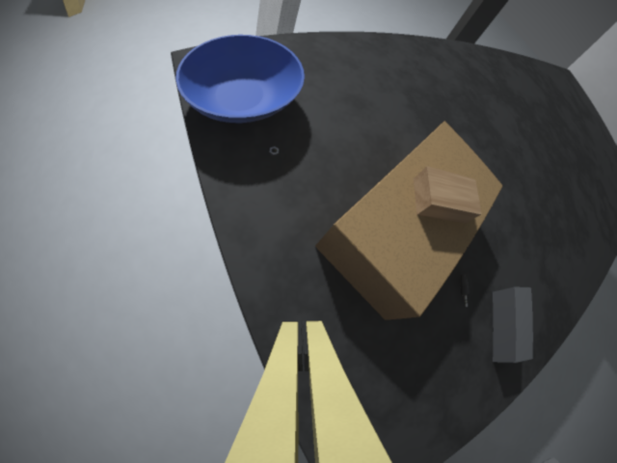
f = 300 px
| gripper line to the block near 513,325, vertical (wrist cam) | 7.4 cm down |
| end effector tip to the box near 402,239 distance | 14.9 cm |
| finger-to-surface at 338,354 gap | 16.2 cm |
